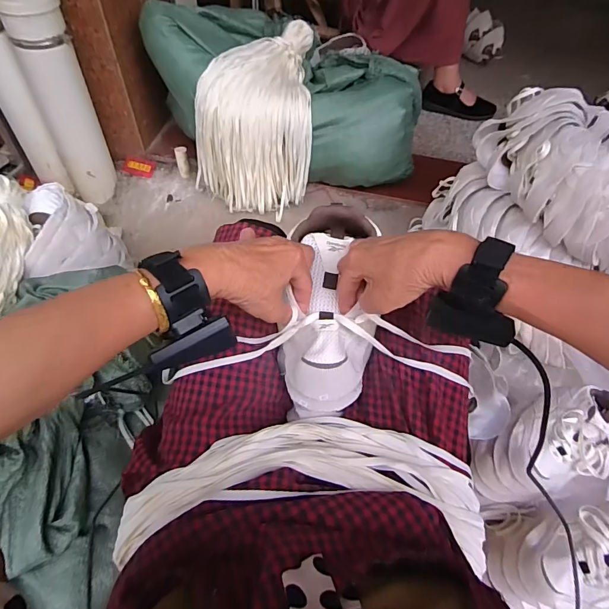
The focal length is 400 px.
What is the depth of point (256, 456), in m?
0.358
